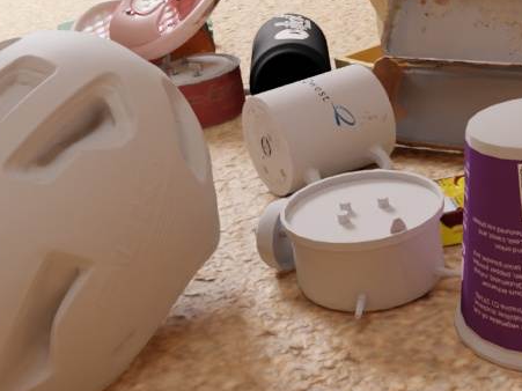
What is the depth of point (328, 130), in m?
0.81
